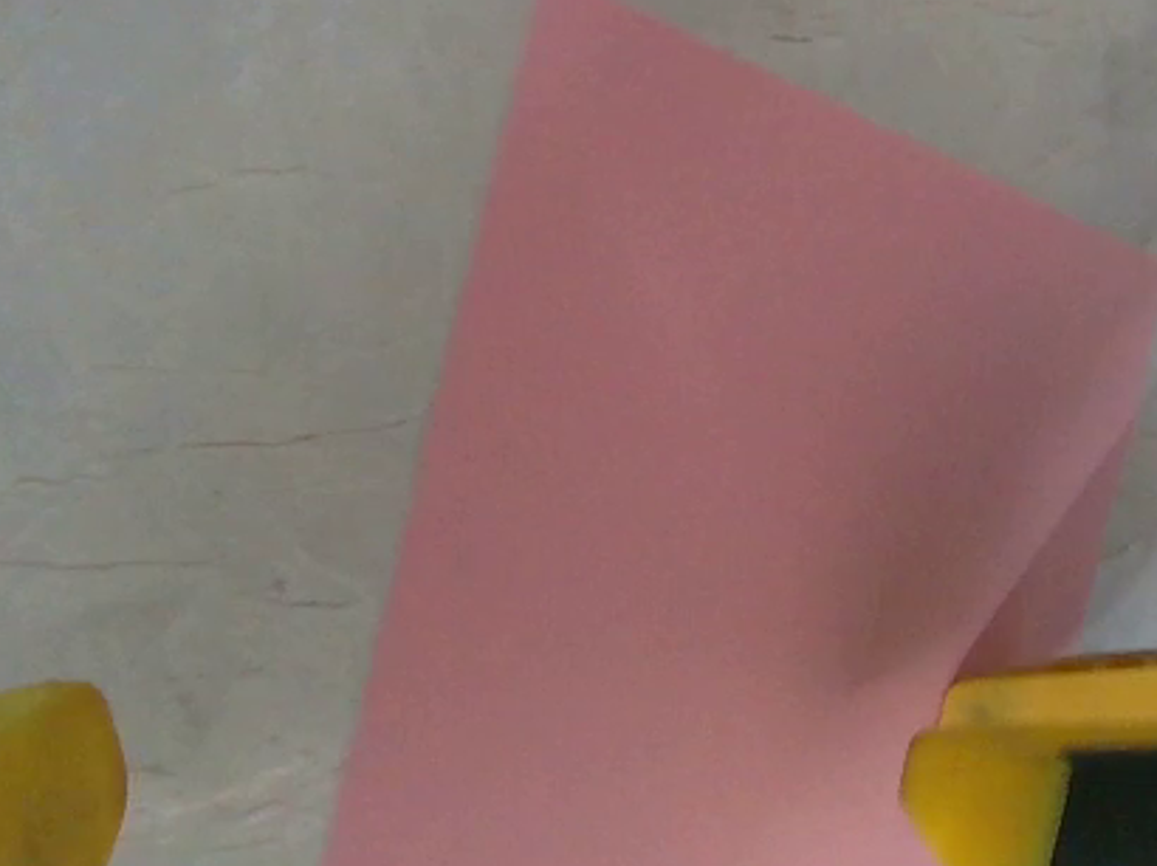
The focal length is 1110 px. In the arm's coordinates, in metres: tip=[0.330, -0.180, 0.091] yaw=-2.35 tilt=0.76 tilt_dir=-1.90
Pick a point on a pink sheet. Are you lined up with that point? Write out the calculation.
Pink sheet: pixel (794, 387)
Going straight down, the gripper lands at: (313, 528)
Offset right in the picture ≈ 0.090 m
Offset up in the picture ≈ 0.007 m
Picture right, in the arm's axes = (cos(yaw), sin(yaw)) = (cos(-2.35), sin(-2.35)) = (-0.703, -0.711)
Picture up, in the arm's axes = (-sin(yaw), cos(yaw)) = (0.711, -0.703)
Move = offset right × picture right + offset up × picture up = 0.090 × (-0.703, -0.711) + 0.007 × (0.711, -0.703) = (-0.058, -0.069) m
New position = tip + move = (0.330, -0.180) + (-0.058, -0.069) = (0.272, -0.249) m
Distance to move = √((-0.058)² + (-0.069)²) = 0.090 m
Lined up (within 0.02 m)? 0.090 ≥ 0.02, so no
